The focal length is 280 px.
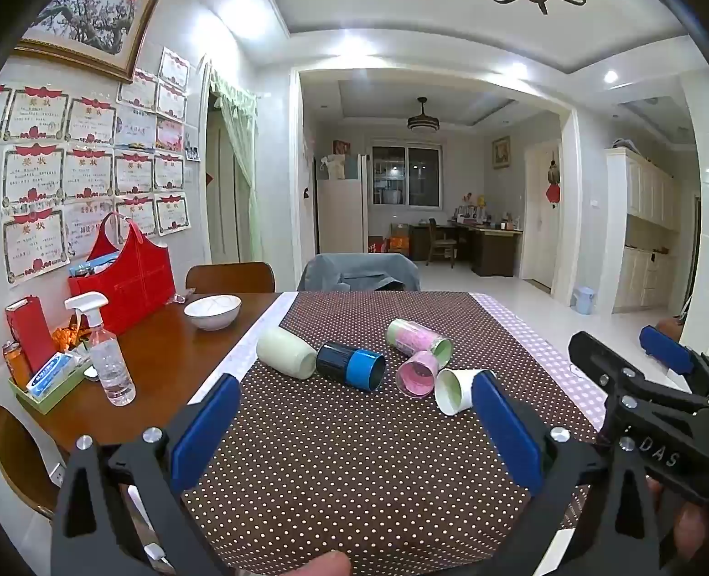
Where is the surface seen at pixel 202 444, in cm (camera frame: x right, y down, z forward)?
(-5.1, 5.2, 7.3)

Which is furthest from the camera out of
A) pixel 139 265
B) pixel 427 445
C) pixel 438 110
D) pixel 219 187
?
pixel 438 110

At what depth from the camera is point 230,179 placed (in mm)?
2235

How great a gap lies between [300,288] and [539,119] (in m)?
4.119

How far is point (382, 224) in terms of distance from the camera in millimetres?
5300

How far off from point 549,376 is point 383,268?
0.859 m

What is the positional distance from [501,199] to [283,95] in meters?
3.922

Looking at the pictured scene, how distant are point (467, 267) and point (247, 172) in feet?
12.063

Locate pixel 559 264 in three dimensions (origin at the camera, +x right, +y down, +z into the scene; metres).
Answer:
(2.570, -0.317, 2.843)

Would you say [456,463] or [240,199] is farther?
[240,199]

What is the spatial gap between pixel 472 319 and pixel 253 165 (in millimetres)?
2340

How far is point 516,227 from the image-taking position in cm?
386.9

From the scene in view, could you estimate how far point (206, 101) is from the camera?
131.2 centimetres

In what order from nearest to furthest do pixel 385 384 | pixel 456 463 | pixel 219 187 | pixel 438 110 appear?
pixel 456 463
pixel 385 384
pixel 219 187
pixel 438 110

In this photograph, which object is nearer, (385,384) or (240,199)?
(385,384)

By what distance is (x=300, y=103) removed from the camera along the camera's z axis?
2262 millimetres

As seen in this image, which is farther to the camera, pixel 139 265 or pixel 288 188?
pixel 288 188

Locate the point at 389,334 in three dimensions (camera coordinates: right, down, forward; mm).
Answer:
(74, 97, 581)

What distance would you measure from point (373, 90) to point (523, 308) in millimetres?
3389

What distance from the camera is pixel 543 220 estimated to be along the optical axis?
11.253 ft

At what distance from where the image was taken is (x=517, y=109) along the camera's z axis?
2.931 meters

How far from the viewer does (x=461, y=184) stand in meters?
4.989

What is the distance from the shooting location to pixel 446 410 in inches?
15.43
